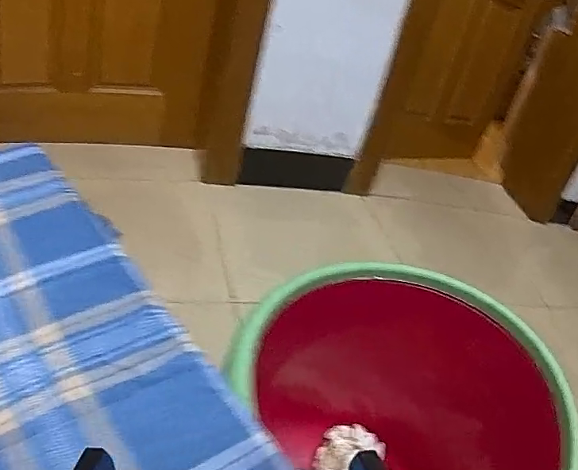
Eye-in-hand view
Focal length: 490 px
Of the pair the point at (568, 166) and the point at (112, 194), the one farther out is the point at (568, 166).
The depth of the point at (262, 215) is 4.4 feet.
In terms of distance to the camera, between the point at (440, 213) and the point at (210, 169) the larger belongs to the point at (440, 213).
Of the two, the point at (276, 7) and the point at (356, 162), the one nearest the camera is the point at (276, 7).
